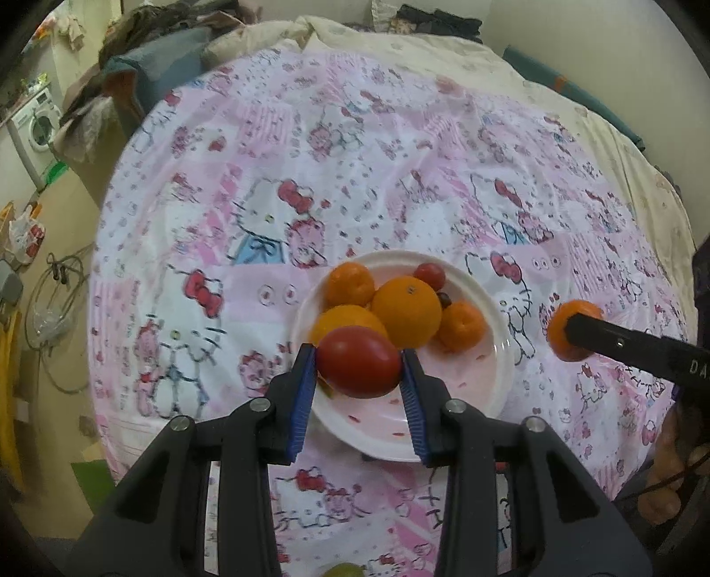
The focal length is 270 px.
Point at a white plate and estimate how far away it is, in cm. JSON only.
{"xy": [477, 375], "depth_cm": 22.8}
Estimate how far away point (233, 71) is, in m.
0.356
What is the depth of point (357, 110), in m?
0.426
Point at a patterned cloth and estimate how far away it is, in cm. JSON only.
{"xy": [279, 167], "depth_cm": 33.2}
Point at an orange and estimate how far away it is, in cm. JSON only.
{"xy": [405, 303], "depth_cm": 21.3}
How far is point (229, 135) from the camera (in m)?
0.330
